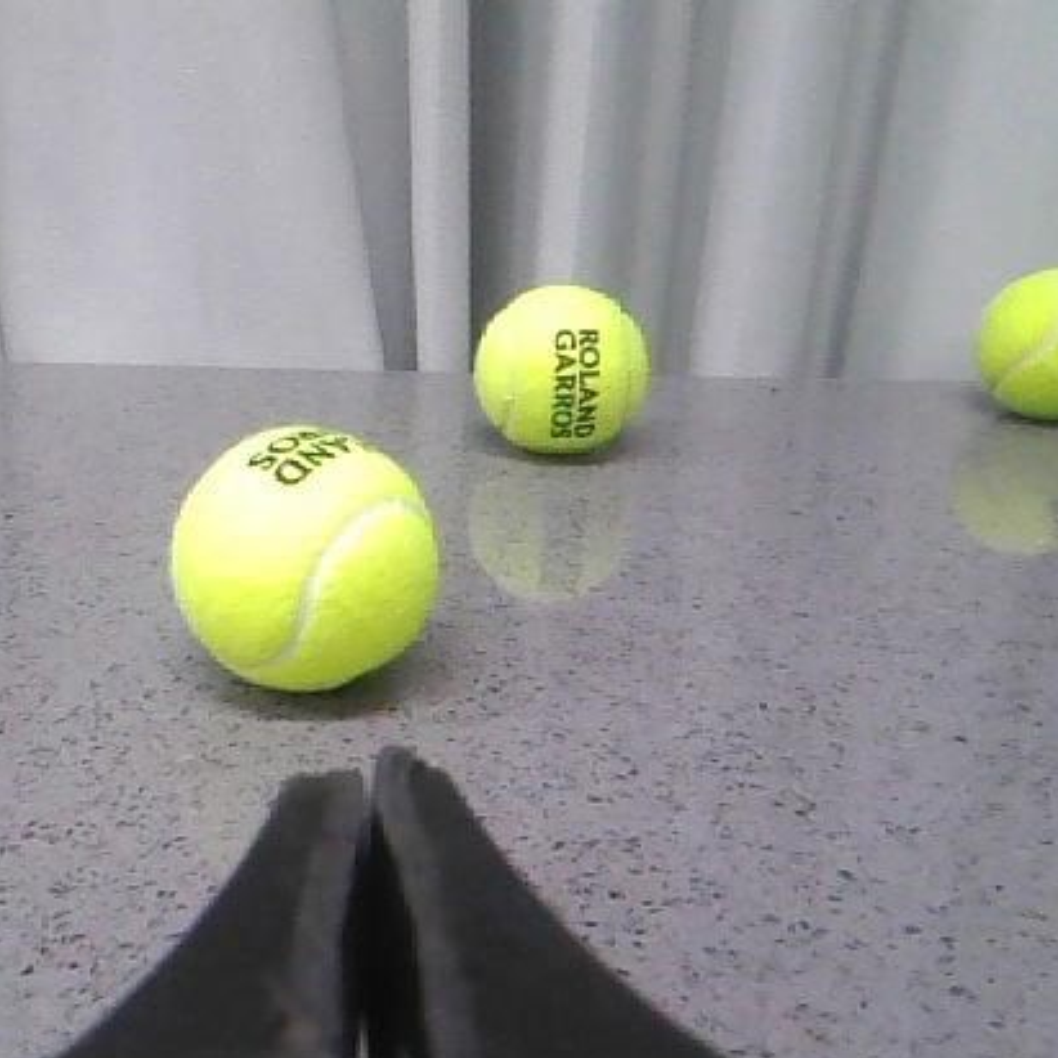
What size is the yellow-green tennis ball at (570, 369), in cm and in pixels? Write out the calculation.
Real size ≈ 6.9 cm
Edge pixels: (474, 369), (647, 369)
Size in the image = 647 − 474 = 173 px
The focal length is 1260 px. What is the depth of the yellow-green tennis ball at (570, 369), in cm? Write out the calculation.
Depth = focal length × real size / size in the image = 1260 × 6.9 / 173 = 50.3 cm
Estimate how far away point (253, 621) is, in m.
0.30
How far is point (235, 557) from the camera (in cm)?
30.2
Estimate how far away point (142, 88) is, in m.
0.61
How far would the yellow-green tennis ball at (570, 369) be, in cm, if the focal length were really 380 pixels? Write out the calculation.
Depth = focal length × real size / size in the image = 380 × 6.9 / 173 = 15.2 cm
